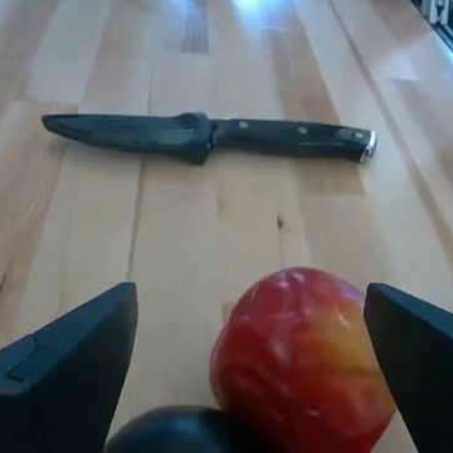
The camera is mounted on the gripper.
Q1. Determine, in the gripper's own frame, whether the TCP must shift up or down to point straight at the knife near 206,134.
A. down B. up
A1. B.

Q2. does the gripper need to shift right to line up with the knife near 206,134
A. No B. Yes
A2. A.

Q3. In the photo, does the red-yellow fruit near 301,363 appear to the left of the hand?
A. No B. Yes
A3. A.

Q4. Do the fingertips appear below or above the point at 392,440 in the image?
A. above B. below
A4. A.

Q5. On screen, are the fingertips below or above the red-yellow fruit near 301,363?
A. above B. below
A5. A.

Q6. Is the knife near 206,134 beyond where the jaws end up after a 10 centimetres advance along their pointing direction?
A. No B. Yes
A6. B.

